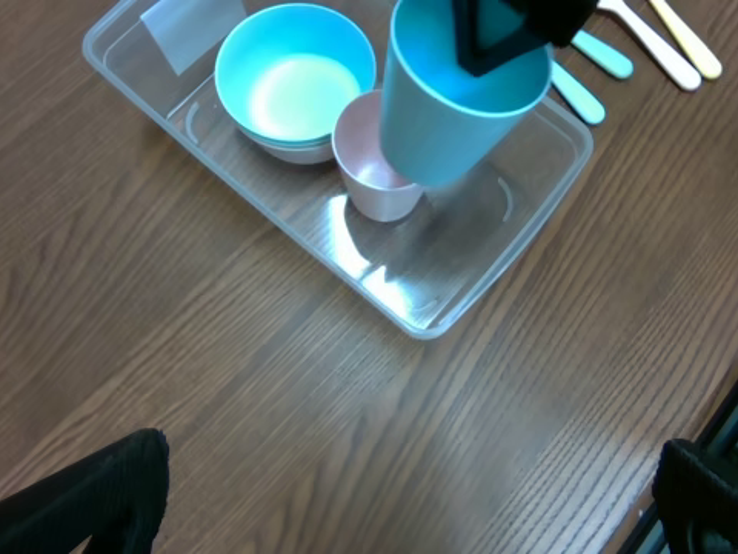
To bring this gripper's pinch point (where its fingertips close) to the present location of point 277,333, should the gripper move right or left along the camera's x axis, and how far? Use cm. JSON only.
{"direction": "left", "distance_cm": 7.8}

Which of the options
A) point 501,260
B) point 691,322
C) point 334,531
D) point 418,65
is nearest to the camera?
point 418,65

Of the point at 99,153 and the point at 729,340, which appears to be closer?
the point at 729,340

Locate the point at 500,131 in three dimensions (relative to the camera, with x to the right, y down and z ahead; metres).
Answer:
(0.059, -0.065, 0.220)

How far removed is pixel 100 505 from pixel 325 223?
34.8 centimetres

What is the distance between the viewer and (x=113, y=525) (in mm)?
85

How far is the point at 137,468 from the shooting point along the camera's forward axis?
0.089 metres

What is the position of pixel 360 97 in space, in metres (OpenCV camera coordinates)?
(-0.005, -0.122, 0.341)

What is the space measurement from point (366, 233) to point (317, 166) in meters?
0.073

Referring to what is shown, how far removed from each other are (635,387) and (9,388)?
47.8 cm

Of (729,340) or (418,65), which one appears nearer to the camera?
(418,65)

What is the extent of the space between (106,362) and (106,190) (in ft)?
0.469

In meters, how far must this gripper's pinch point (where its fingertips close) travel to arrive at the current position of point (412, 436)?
0.293

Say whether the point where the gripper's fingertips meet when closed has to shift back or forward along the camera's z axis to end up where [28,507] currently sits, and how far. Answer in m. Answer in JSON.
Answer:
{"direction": "back", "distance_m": 0.026}

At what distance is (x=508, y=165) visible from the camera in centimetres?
41.1

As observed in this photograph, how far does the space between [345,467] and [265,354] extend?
0.342ft

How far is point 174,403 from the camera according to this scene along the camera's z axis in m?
0.388

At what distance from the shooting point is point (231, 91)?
398 millimetres

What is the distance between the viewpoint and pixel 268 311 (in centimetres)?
40.2

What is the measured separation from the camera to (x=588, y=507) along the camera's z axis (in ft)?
1.165

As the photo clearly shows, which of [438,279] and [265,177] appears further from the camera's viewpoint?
[265,177]

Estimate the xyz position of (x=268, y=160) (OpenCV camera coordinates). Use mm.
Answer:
(-84, -99, 434)

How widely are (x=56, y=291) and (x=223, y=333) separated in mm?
138

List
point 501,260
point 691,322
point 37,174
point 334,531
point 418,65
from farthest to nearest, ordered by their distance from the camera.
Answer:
point 37,174
point 691,322
point 334,531
point 501,260
point 418,65

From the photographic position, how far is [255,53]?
412 millimetres

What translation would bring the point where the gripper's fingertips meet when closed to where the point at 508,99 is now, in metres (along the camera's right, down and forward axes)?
(0.061, -0.121, 0.146)

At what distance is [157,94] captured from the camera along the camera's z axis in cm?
42.2
